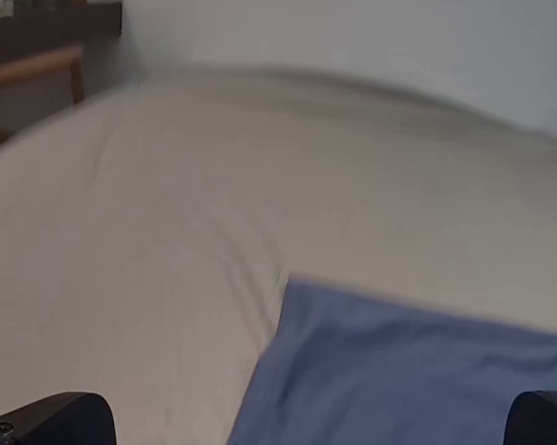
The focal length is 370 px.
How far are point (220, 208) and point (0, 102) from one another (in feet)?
5.82

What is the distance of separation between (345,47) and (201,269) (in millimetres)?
960

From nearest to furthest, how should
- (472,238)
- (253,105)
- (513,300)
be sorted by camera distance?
(513,300) → (472,238) → (253,105)

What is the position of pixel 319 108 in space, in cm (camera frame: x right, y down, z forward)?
(9.6, -27.6, 86.9)

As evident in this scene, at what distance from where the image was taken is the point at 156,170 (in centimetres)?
56.3

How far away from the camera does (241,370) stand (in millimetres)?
295

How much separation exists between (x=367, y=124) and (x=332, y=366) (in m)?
0.64

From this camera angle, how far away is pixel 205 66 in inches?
46.91

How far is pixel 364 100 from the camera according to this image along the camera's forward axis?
982 millimetres

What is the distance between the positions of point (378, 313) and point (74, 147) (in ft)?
1.96

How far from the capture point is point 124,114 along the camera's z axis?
2.521 feet

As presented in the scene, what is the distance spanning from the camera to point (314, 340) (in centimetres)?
32.0

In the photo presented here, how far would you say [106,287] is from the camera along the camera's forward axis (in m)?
0.36

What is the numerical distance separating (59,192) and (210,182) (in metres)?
0.23

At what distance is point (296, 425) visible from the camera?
0.25 m

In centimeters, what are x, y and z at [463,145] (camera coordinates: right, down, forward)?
(42.1, -17.8, 76.8)

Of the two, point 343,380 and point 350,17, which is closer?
point 343,380

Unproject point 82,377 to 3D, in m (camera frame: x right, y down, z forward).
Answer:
(-0.167, 0.129, 0.271)

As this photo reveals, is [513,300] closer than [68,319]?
No

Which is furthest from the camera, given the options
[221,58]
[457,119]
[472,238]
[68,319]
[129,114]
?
[221,58]

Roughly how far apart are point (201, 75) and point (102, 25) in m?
0.45

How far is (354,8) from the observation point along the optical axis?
1004 mm

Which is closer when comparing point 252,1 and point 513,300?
point 513,300
